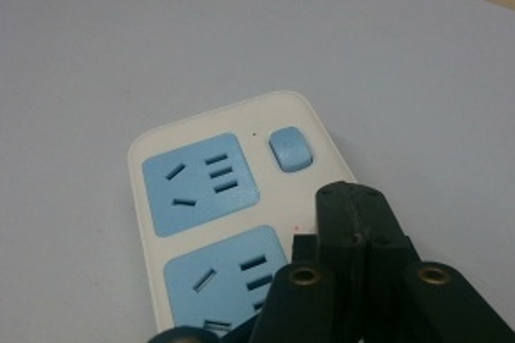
Report the depth value at the power strip at x=231, y=167. Report lengths in cm. No need to be exact. 13
I'm wondering how far the power strip at x=231, y=167 is from the small blue switch at x=289, y=143. Report lengths in cm. No need to be exact. 2
will need to grip the small blue switch, how wide is it
Report lengths in cm. No need to be exact. 1
